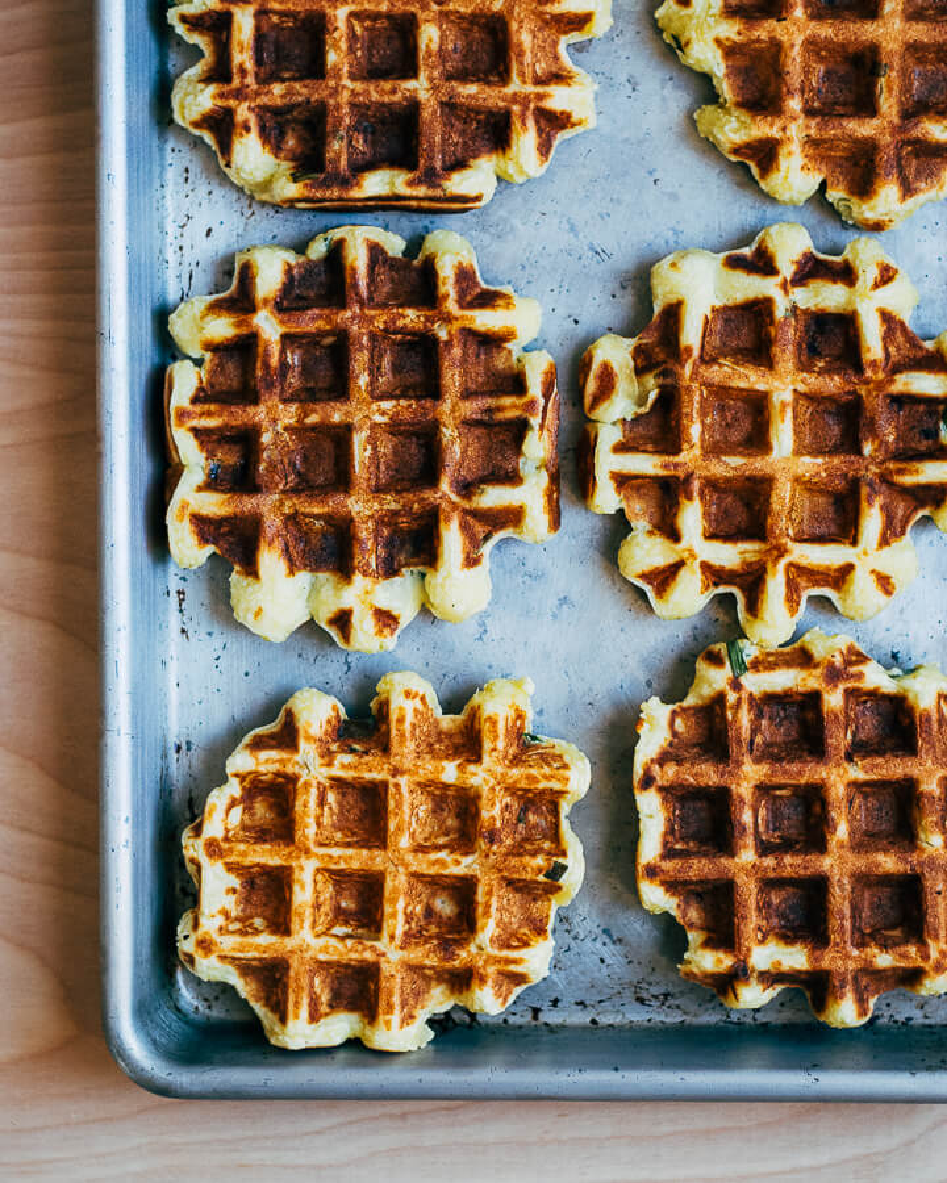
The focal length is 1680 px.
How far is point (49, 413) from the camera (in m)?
0.43
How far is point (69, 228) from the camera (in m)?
0.42
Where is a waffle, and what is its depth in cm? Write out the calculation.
Position in the image: (359, 433)
Edge pixels: (284, 638), (438, 231)
Size in pixels = √((438 - 284)² + (638 - 231)²) = 435 px
Real size ≈ 10.5 cm
Depth = focal length × real size / size in pixels = 1680 × 10.5 / 435 = 40.6 cm
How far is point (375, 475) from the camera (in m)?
0.41
